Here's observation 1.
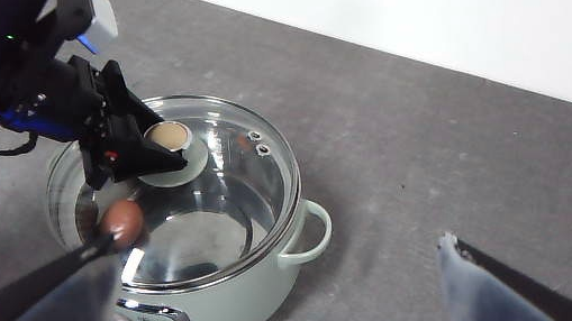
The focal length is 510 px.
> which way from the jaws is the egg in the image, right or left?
Left
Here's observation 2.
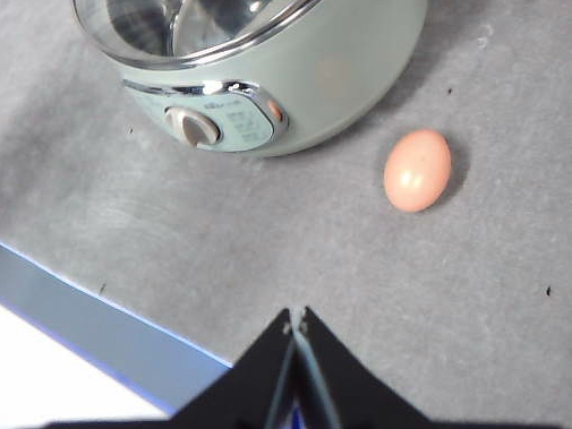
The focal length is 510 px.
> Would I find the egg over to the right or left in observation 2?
Right
